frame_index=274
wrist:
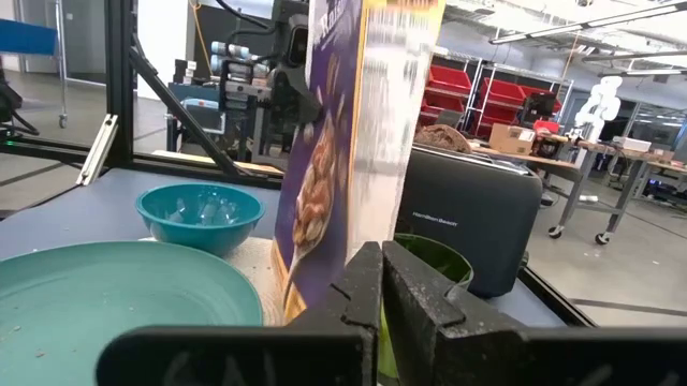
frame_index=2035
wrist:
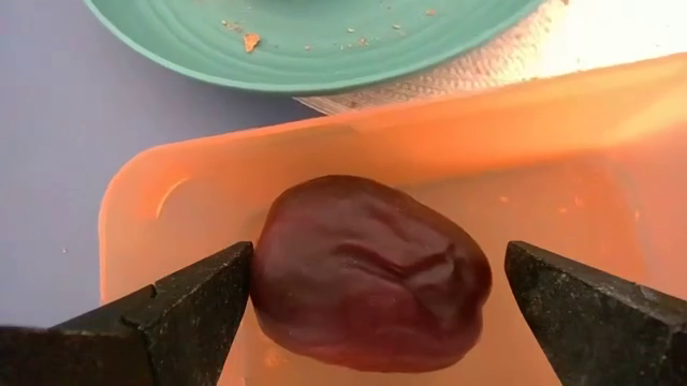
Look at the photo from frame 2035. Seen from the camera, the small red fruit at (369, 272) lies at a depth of 9.0 cm.
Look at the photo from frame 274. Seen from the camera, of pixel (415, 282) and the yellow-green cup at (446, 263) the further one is the yellow-green cup at (446, 263).
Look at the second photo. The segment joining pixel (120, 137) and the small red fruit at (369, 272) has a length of 16.1 cm.
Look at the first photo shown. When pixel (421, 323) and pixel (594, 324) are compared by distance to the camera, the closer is pixel (421, 323).
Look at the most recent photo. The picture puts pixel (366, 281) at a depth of 8.9 cm.
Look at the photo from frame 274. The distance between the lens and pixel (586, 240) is 334.9 cm.
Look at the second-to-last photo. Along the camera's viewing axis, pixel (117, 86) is 65.2 cm out.
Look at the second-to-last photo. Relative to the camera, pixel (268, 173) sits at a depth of 77.5 cm.
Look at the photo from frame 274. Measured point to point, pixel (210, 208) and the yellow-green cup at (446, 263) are 33.4 cm apart.
